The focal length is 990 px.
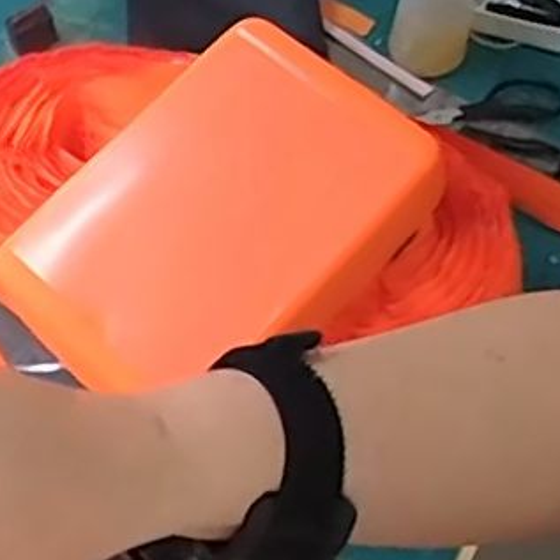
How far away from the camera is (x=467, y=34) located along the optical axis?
0.86m

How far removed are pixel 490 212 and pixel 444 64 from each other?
0.839 ft

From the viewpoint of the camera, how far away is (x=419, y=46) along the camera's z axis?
0.86 m

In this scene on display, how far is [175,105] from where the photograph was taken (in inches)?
26.15

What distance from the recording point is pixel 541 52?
88.4 centimetres

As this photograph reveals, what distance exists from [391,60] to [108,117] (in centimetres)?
28.8

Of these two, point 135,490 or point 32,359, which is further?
point 32,359

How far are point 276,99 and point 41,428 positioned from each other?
0.46m

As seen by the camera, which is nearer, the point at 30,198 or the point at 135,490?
the point at 135,490

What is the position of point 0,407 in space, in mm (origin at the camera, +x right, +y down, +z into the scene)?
(-65, 30, 231)

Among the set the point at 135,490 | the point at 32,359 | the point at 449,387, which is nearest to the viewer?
the point at 135,490

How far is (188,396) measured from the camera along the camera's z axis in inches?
11.00

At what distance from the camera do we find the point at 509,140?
832 millimetres

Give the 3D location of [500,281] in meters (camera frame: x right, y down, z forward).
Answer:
(0.142, 0.000, 0.649)

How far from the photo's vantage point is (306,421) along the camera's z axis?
0.29 m

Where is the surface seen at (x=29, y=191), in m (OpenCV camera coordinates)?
(-0.176, -0.062, 0.684)

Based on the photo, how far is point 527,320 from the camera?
35.7cm

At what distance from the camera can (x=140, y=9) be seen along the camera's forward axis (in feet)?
2.96

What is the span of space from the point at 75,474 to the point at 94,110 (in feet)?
1.70

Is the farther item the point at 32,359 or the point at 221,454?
the point at 32,359

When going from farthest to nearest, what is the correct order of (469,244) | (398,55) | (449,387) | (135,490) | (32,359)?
(398,55), (32,359), (469,244), (449,387), (135,490)

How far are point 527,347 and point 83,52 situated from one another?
20.15 inches

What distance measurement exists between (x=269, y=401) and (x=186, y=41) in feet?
2.21
